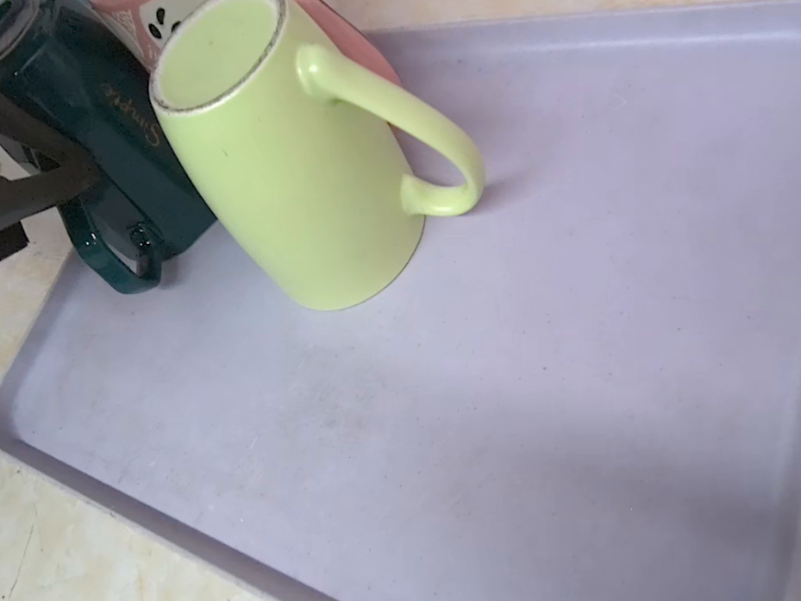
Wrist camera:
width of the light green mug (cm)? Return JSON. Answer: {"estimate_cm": 7.7}
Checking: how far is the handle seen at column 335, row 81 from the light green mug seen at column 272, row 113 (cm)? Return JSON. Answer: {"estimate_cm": 2.3}
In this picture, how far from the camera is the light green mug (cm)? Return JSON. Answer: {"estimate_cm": 19.4}
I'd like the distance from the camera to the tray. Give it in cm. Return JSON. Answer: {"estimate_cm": 21.8}
